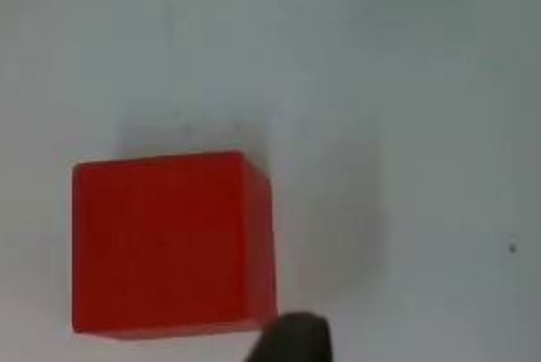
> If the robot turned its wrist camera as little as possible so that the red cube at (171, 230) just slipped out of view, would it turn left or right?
right
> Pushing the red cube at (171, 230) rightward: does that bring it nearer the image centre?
yes
